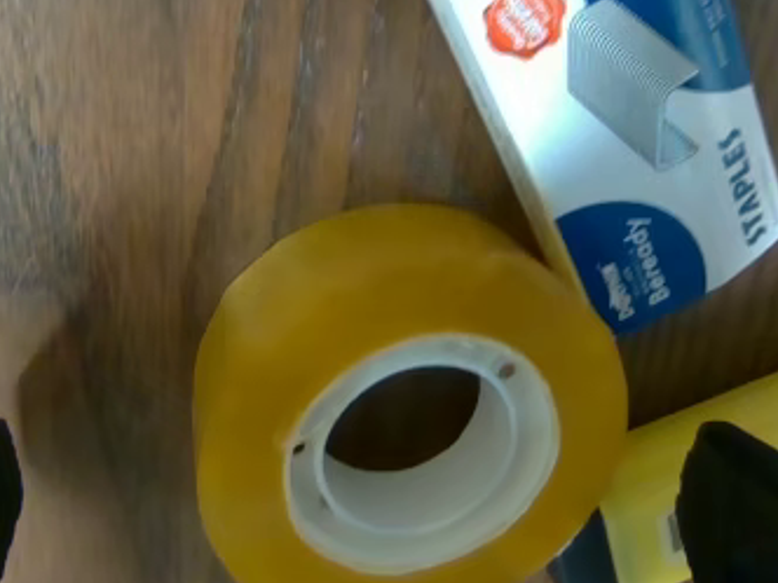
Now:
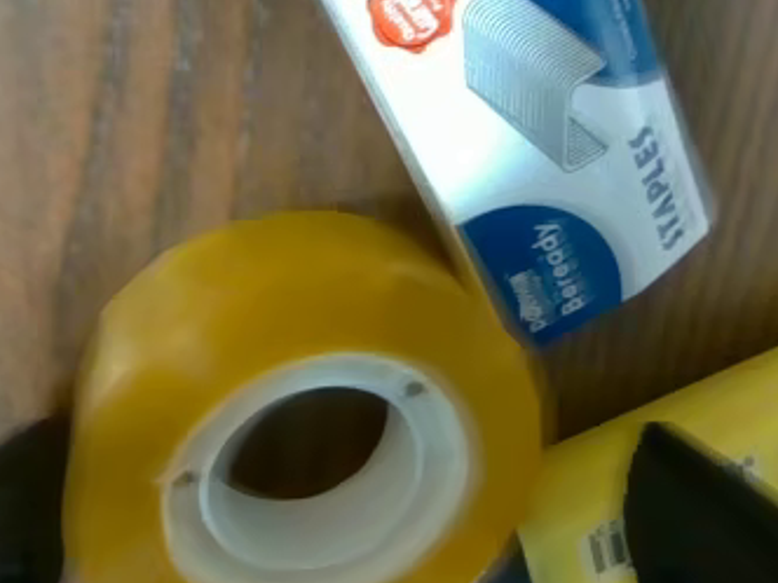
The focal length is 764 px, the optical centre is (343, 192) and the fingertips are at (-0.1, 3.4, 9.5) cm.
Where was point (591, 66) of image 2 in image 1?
[685, 74]
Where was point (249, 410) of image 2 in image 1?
[361, 386]
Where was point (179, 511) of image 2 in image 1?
[295, 478]
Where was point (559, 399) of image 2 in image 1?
[639, 387]
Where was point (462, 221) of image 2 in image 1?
[559, 215]
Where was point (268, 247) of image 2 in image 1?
[376, 236]
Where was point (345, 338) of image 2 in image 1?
[446, 321]
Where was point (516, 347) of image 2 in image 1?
[606, 333]
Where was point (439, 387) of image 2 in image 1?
[532, 369]
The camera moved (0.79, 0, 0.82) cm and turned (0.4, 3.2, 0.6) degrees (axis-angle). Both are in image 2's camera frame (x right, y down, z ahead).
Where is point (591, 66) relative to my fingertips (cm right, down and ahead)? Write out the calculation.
In image 1: (685, 74)
Lens distortion: small
Without the rotation = (685, 74) rotated by (-0.4, -3.2, -0.6) degrees = (633, 79)
Shift in x = 633 - 591 = 42 px
Pixels from centre = 633 - 343 = 290 px
Depth = (focal length · move right - pixels from centre · move ahead) / shift = (764 · 0.79 - 290 · 0.82) / 42 = (603.56 - 237.8) / 42 = 365.76 / 42 = 8.7 cm
Right of the camera = (x - centre x) · depth / focal length = (591 - 343) · 8.7 / 764 = 2.8 cm
Down from the camera = (y - centre y) · depth / focal length = (66 - 192) · 8.7 / 764 = -1.4 cm
Offset = (right, down, depth) - fingertips = (2.8, -1.4, 8.7) - (-0.1, 3.4, 9.5) = (2.9, -4.8, -0.8) cm
Would closing now pinch that exact spot? no
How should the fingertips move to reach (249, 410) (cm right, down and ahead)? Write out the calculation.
In image 1: (361, 386)
Lens distortion: small
Without the rotation = (361, 386) rotated by (-0.4, -3.2, -0.6) degrees = (320, 392)
Shift in x = 320 - 249 = 71 px
Pixels from centre = 320 - 343 = -23 px
Depth = (focal length · move right - pixels from centre · move ahead) / shift = (764 · 0.79 - (-23) · 0.82) / 71 = (603.56 - (-18.86)) / 71 = 622.42 / 71 = 8.8 cm
Right of the camera = (x - centre x) · depth / focal length = (249 - 343) · 8.8 / 764 = -1.1 cm
Down from the camera = (y - centre y) · depth / focal length = (410 - 192) · 8.8 / 764 = 2.5 cm
Offset = (right, down, depth) - fingertips = (-1.1, 2.5, 8.8) - (-0.1, 3.4, 9.5) = (-1.0, -0.9, -0.7) cm
Would closing now pinch that exact spot? maybe
